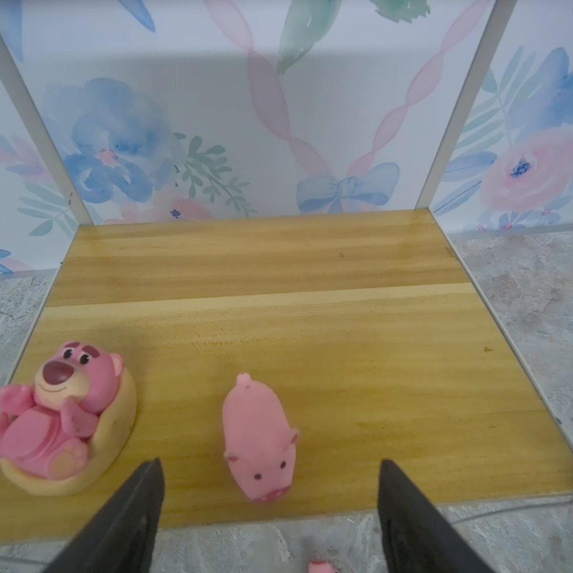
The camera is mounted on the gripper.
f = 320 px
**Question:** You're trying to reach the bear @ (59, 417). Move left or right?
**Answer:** Left, I think.

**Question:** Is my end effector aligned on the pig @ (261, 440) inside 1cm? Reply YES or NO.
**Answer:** NO.

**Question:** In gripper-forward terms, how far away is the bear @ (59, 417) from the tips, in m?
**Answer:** 0.036m from the fingertips.

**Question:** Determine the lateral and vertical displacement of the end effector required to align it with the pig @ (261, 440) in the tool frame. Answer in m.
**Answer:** Shift 0.003m left and 0.027m down.

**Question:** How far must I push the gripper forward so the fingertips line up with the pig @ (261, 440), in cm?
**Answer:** Approx. 3.2cm.

